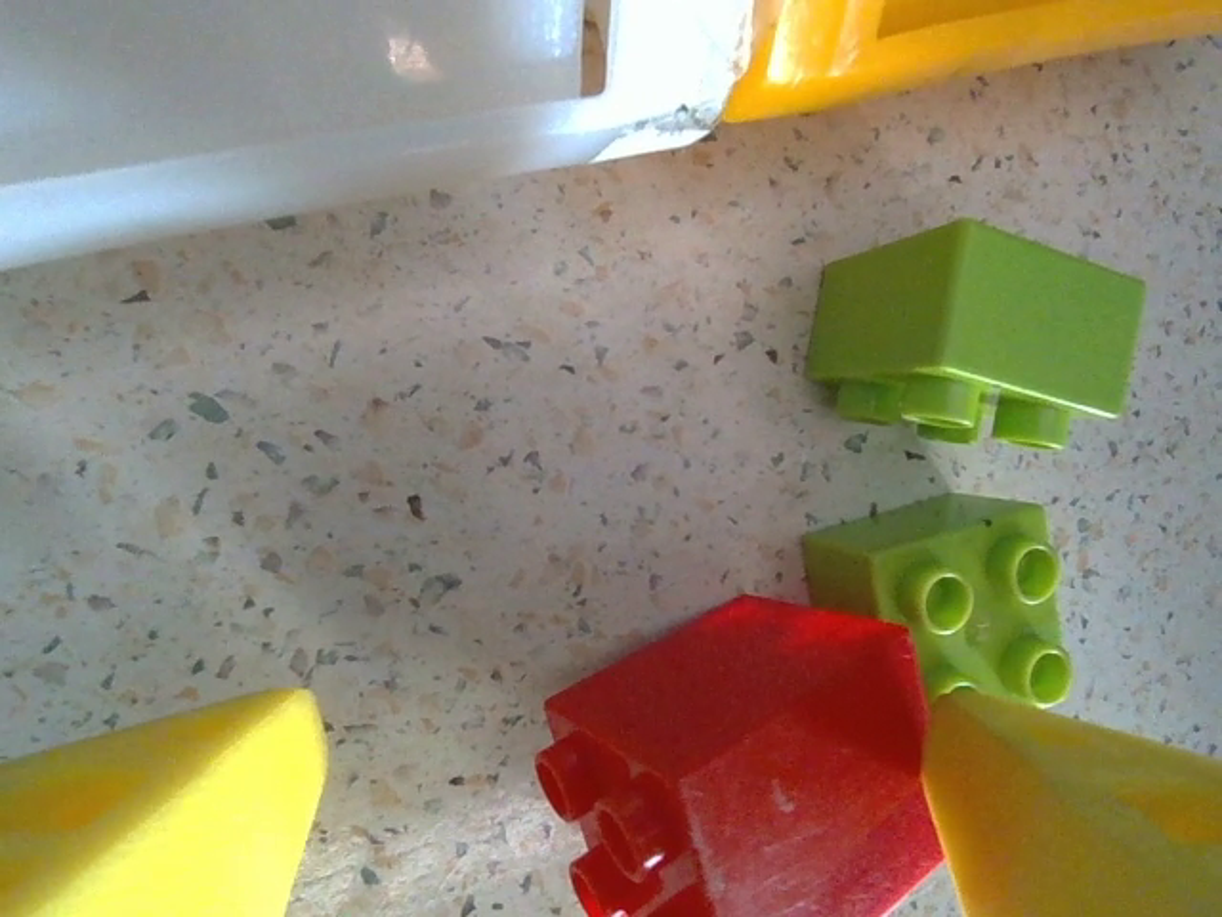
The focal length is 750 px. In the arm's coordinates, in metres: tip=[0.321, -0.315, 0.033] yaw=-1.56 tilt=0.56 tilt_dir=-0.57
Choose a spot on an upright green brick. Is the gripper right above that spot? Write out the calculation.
Upright green brick: at (955, 602)
Going straight down, the gripper lands at: (621, 730)
Offset right in the picture ≈ 0.048 m
Offset up in the picture ≈ 0.013 m
Picture right, in the arm's axes = (cos(yaw), sin(yaw)) = (cos(-1.56), sin(-1.56)) = (0.011, -1.000)
Picture up, in the arm's axes = (-sin(yaw), cos(yaw)) = (1.000, 0.011)
Move = offset right × picture right + offset up × picture up = 0.048 × (0.011, -1.000) + 0.013 × (1.000, 0.011) = (0.014, -0.048) m
Goal = tip + move = (0.321, -0.315) + (0.014, -0.048) = (0.335, -0.363) m
Distance to move = √(0.014² + (-0.048)²) = 0.050 m
Lined up (within 0.02 m)? 0.050 ≥ 0.02, so no
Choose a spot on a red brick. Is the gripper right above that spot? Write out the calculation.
Red brick: at (764, 746)
Going straight down, the gripper lands at: (621, 730)
Offset right in the picture ≈ 0.013 m
Offset up in the picture ≈ 0.002 m
Picture right, in the arm's axes = (cos(yaw), sin(yaw)) = (cos(-1.56), sin(-1.56)) = (0.011, -1.000)
Picture up, in the arm's axes = (-sin(yaw), cos(yaw)) = (1.000, 0.011)
Move = offset right × picture right + offset up × picture up = 0.013 × (0.011, -1.000) + 0.002 × (1.000, 0.011) = (0.002, -0.013) m
Goal = tip + move = (0.321, -0.315) + (0.002, -0.013) = (0.323, -0.328) m
Distance to move = √(0.002² + (-0.013)²) = 0.013 m
Lined up (within 0.02 m)? 0.013 < 0.02, so yes
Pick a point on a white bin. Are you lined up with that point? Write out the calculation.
White bin: at (287, 115)
Going straight down, the gripper lands at: (621, 730)
Offset right in the picture ≈ -0.037 m
Offset up in the picture ≈ 0.064 m
Picture right, in the arm's axes = (cos(yaw), sin(yaw)) = (cos(-1.56), sin(-1.56)) = (0.011, -1.000)
Picture up, in the arm's axes = (-sin(yaw), cos(yaw)) = (1.000, 0.011)
Move = offset right × picture right + offset up × picture up = -0.037 × (0.011, -1.000) + 0.064 × (1.000, 0.011) = (0.064, 0.038) m
Goal = tip + move = (0.321, -0.315) + (0.064, 0.038) = (0.385, -0.277) m
Distance to move = √(0.064² + 0.038²) = 0.074 m
Lined up (within 0.02 m)? 0.074 ≥ 0.02, so no
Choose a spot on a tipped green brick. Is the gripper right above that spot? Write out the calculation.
Tipped green brick: at (974, 325)
Going straight down, the gripper lands at: (621, 730)
Offset right in the picture ≈ 0.042 m
Offset up in the picture ≈ 0.051 m
Picture right, in the arm's axes = (cos(yaw), sin(yaw)) = (cos(-1.56), sin(-1.56)) = (0.011, -1.000)
Picture up, in the arm's axes = (-sin(yaw), cos(yaw)) = (1.000, 0.011)
Move = offset right × picture right + offset up × picture up = 0.042 × (0.011, -1.000) + 0.051 × (1.000, 0.011) = (0.051, -0.041) m
Goal = tip + move = (0.321, -0.315) + (0.051, -0.041) = (0.372, -0.356) m
Distance to move = √(0.051² + (-0.041)²) = 0.065 m
Lined up (within 0.02 m)? 0.065 ≥ 0.02, so no
